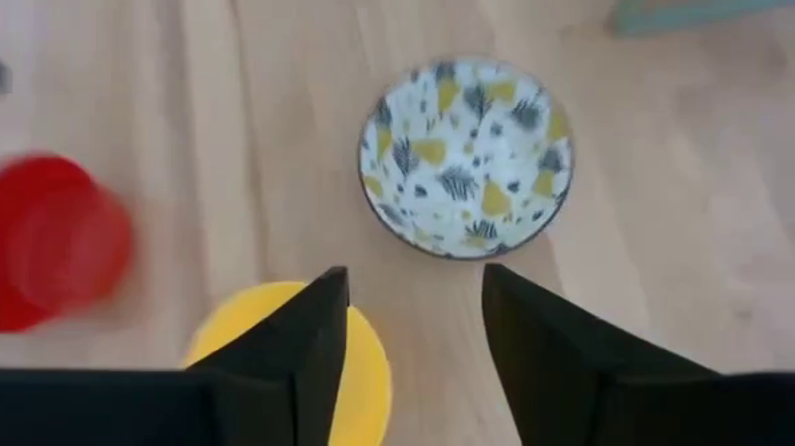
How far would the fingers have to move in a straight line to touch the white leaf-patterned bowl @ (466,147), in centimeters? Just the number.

19.8

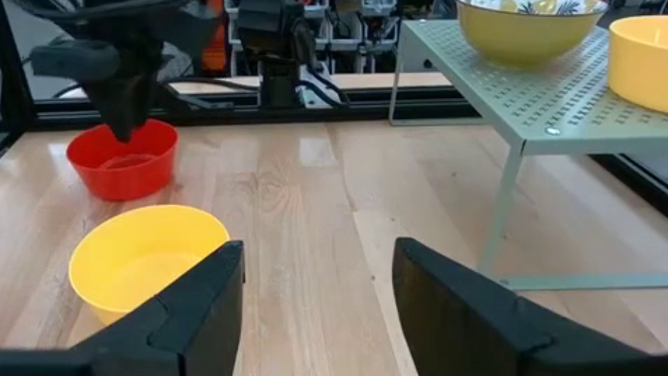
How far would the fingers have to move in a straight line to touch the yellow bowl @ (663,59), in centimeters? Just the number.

32.6

